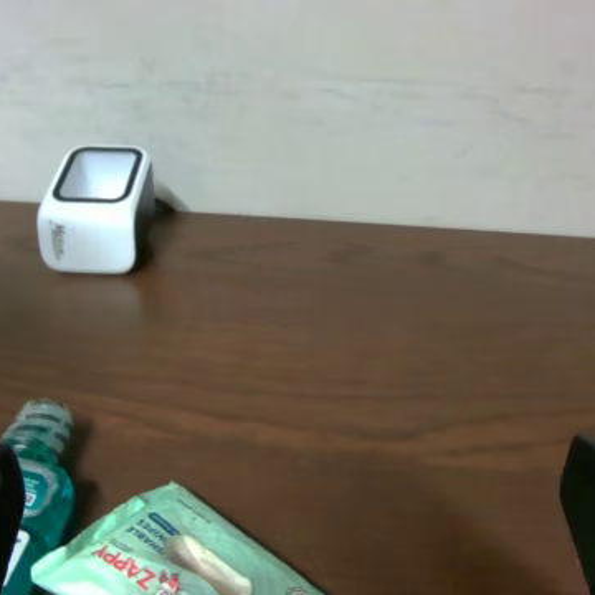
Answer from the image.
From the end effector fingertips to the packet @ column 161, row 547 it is 158 millimeters.
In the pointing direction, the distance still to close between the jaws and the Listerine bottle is 151 millimeters.
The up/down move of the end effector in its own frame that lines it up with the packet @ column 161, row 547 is 120 millimeters down.
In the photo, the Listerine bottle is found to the left of the gripper.
